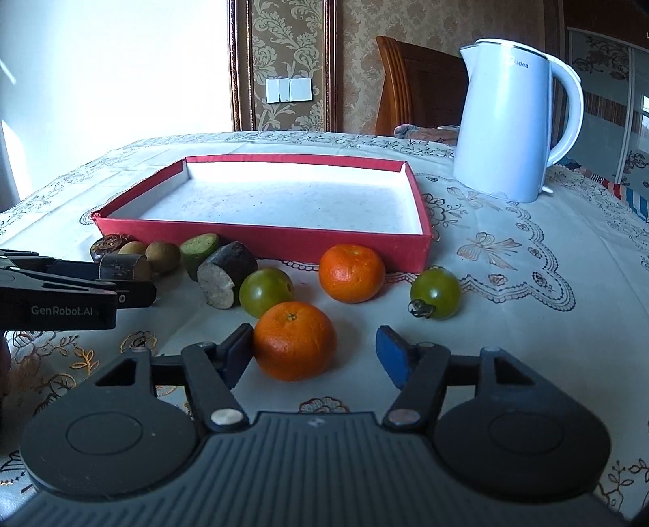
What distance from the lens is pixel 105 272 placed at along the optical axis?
0.181m

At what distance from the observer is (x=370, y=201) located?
1.085 feet

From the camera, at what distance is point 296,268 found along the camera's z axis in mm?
233

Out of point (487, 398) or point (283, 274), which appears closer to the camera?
point (487, 398)

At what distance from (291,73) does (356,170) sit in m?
0.814

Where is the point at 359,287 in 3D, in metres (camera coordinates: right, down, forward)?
(0.028, 0.019, 0.188)

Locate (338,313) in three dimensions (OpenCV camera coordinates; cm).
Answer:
(1.6, 3.7, 19.2)

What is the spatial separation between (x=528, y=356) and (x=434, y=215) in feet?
0.638

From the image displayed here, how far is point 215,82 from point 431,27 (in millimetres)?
1118

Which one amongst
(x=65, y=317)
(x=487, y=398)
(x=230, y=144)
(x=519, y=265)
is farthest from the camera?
(x=230, y=144)

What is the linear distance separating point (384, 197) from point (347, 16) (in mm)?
1106

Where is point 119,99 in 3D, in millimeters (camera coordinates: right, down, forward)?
(-688, -556, 796)

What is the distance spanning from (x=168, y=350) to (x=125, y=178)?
439mm

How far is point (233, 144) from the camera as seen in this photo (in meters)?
0.600

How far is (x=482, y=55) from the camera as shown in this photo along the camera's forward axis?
305mm

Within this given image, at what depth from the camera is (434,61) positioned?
3.774 feet

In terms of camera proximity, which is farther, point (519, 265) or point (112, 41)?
point (112, 41)

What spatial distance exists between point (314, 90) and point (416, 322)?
108.0 cm

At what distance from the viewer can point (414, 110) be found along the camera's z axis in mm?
1161

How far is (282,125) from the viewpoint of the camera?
3.432 feet

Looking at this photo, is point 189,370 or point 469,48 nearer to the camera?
point 189,370

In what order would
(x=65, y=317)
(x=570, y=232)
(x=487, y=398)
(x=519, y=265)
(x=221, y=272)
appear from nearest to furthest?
(x=487, y=398), (x=65, y=317), (x=221, y=272), (x=519, y=265), (x=570, y=232)

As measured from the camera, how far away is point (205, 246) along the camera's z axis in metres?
0.213
